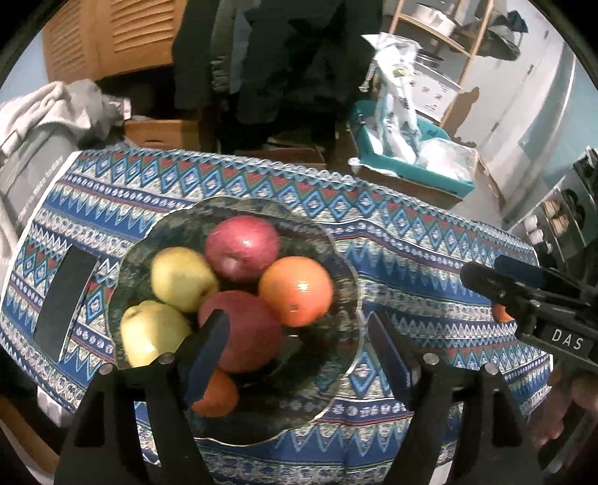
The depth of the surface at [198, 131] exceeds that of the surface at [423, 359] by 54.7 centimetres.
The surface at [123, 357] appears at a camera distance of 14.5 centimetres.
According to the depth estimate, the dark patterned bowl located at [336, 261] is 22.1 centimetres from the camera.
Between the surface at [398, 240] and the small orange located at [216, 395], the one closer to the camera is the small orange located at [216, 395].
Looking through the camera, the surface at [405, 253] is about 29.3 centimetres away.
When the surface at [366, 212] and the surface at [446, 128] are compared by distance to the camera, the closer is the surface at [366, 212].
